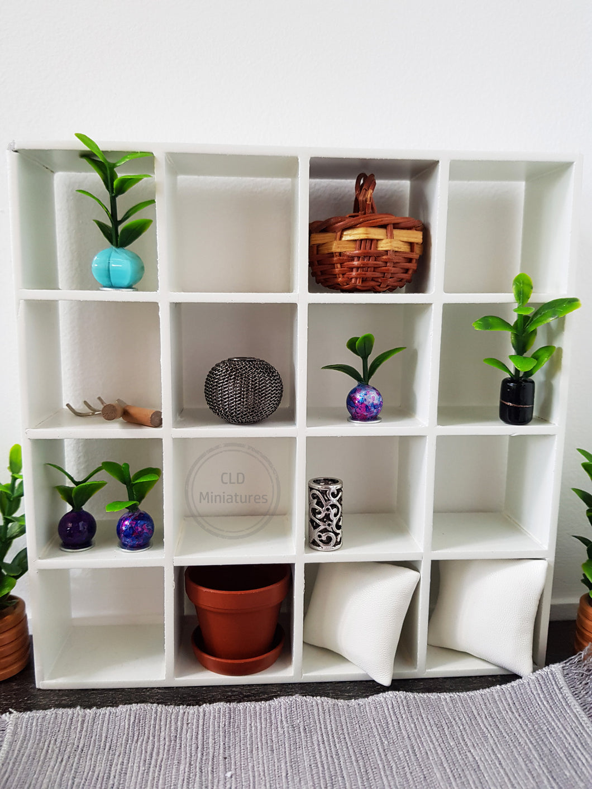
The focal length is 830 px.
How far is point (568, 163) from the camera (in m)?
0.20
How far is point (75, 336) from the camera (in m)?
0.22
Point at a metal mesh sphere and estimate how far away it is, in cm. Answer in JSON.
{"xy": [243, 390], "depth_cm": 20.2}
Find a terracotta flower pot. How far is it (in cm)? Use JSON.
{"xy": [238, 606], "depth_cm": 20.4}
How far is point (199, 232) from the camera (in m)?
0.22
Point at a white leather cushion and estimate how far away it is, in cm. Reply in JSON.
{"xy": [489, 609], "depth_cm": 21.1}
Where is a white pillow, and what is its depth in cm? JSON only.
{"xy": [361, 612], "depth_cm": 20.9}
